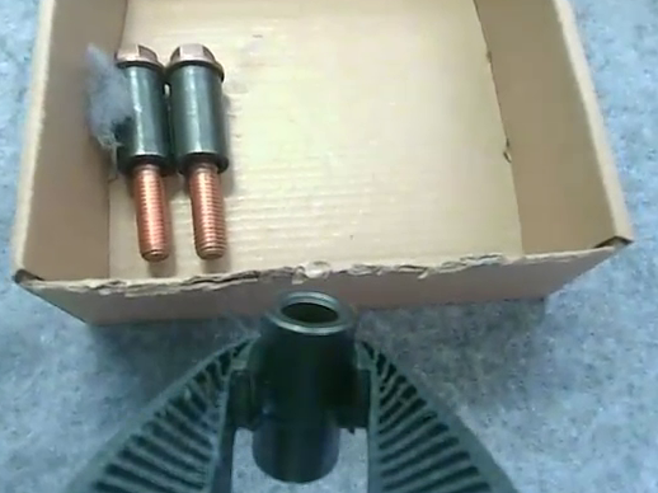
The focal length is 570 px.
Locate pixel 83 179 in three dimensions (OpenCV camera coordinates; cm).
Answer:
(-7.2, -2.0, 16.9)

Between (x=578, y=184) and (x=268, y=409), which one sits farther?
(x=578, y=184)

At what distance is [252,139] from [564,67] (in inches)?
4.06

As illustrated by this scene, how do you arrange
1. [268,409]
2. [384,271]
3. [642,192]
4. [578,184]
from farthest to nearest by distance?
1. [642,192]
2. [578,184]
3. [384,271]
4. [268,409]

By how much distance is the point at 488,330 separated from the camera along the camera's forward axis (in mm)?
184

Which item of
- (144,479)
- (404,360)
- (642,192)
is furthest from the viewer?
(642,192)

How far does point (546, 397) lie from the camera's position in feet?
0.584

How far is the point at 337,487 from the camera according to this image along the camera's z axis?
0.167 meters

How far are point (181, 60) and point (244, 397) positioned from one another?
124 mm

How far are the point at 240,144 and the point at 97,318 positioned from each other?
76 millimetres

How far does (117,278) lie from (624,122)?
0.190 m

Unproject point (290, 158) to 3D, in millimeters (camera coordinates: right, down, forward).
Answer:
(-14, -31, 201)

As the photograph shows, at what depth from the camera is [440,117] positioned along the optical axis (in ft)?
0.688

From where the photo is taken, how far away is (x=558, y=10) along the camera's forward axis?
166 mm

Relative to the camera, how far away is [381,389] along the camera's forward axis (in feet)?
0.354

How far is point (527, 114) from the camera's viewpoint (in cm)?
18.8

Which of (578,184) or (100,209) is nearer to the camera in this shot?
(578,184)

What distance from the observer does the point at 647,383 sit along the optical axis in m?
0.181

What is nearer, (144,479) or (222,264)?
(144,479)

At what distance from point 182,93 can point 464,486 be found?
0.497ft

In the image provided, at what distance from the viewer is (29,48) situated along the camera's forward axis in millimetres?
214

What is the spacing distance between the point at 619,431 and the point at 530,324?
40mm

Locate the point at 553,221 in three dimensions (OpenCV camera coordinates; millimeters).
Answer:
(68, -7, 173)
